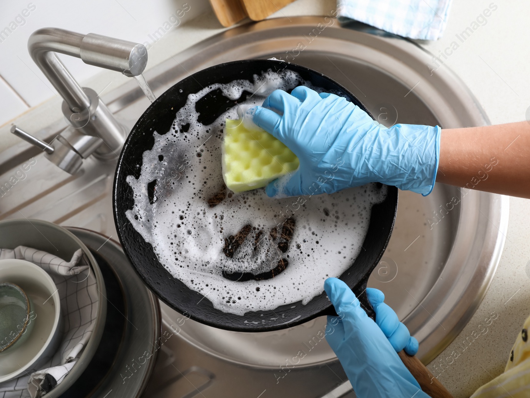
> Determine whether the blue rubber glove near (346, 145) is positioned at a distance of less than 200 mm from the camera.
No
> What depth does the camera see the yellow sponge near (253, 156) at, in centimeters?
48.0 cm
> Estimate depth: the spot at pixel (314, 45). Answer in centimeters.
57.6 cm
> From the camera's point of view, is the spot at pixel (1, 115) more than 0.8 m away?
No
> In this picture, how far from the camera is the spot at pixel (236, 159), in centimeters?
47.6 cm
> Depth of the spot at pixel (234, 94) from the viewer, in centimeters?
51.0 cm
